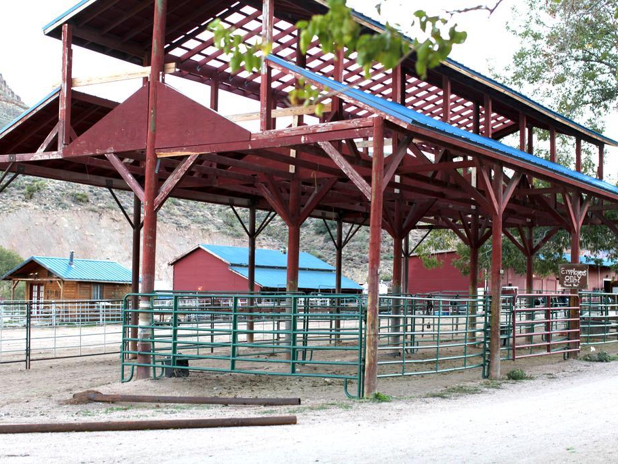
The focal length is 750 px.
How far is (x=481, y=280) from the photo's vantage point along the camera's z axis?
149 feet

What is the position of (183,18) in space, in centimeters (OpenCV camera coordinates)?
(-240, -408, 1439)

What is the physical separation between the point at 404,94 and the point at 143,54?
6097mm

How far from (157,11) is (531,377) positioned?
9.42 meters

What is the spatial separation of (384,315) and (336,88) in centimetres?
338

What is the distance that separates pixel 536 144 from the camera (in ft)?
116

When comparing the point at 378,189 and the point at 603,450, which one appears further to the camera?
the point at 378,189

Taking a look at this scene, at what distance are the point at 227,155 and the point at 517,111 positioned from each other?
8.90 metres

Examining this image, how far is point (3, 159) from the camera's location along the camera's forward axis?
15.3 metres

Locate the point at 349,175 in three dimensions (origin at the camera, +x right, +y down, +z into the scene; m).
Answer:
(0.60, -0.82, 11.02)

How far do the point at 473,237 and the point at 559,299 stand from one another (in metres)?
13.5

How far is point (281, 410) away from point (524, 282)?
38.8 meters

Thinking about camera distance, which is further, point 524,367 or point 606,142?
point 606,142

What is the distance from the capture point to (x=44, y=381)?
1332 centimetres

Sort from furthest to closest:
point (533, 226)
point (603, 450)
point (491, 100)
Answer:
point (533, 226) → point (491, 100) → point (603, 450)

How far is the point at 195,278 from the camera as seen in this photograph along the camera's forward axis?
46.3m

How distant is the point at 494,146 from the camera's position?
13.9 m

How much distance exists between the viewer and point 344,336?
23.9 metres

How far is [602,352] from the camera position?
17036mm

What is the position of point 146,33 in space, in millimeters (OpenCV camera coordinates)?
(-3173, -3877, 14755)

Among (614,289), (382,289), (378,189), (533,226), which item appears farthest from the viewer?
(382,289)

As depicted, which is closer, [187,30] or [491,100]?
[187,30]

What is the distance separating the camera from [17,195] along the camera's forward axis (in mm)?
73178
